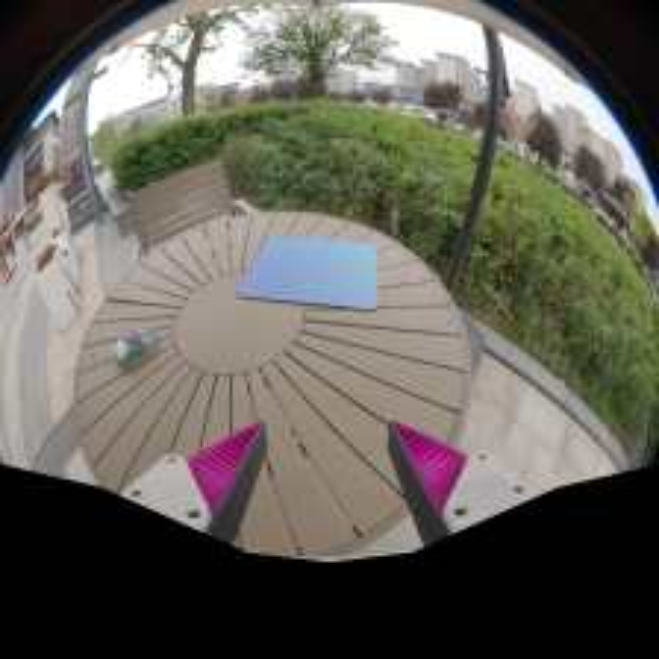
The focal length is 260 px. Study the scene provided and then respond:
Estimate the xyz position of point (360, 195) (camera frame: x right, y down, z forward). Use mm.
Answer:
(228, -993, 1736)

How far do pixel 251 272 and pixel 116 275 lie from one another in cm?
227.6

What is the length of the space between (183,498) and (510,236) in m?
1.720

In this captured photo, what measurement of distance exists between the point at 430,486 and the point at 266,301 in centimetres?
42.3

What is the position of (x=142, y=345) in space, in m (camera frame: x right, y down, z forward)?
(-0.326, 0.030, 0.360)

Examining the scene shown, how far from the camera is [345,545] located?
216 mm

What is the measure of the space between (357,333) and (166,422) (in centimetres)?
33.2

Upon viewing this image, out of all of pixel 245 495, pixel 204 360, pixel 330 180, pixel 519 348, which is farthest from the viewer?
pixel 330 180

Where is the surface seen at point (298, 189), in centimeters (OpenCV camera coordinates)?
(-29.3, -130.2, 215.7)

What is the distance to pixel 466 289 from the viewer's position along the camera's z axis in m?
1.477

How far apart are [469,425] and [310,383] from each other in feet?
3.644

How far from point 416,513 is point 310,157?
2.641 metres

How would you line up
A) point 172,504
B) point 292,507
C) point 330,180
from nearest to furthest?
1. point 172,504
2. point 292,507
3. point 330,180

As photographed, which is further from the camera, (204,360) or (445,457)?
(204,360)

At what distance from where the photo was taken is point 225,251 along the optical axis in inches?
22.22

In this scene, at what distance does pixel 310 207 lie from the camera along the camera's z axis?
2.134 m

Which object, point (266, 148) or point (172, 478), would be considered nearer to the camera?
point (172, 478)

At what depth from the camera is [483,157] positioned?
54.4 cm

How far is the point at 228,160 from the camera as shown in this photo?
7.590 ft

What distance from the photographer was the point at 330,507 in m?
0.249

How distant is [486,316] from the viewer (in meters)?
1.453

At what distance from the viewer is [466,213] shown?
0.737m

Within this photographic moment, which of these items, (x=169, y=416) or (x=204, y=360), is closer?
(x=169, y=416)
